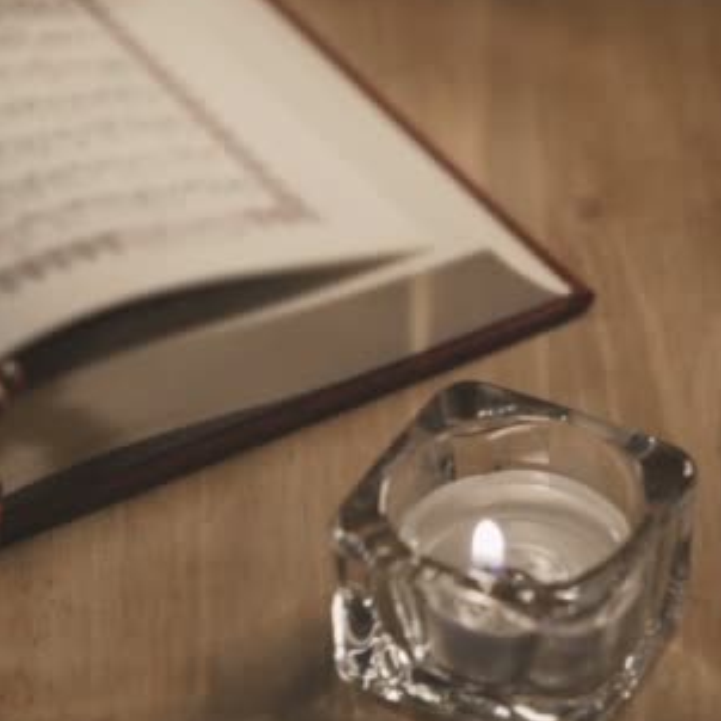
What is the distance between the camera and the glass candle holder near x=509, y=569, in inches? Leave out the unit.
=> 16.1
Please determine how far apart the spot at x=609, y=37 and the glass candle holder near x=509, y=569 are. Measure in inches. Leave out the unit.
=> 6.5
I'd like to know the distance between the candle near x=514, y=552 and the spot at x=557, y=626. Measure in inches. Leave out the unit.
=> 1.1
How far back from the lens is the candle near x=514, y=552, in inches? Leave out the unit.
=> 16.3
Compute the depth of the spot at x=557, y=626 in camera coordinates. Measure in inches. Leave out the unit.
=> 15.2
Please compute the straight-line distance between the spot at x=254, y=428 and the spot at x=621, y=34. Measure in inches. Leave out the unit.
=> 5.6
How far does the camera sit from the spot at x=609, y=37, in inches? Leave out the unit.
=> 21.1
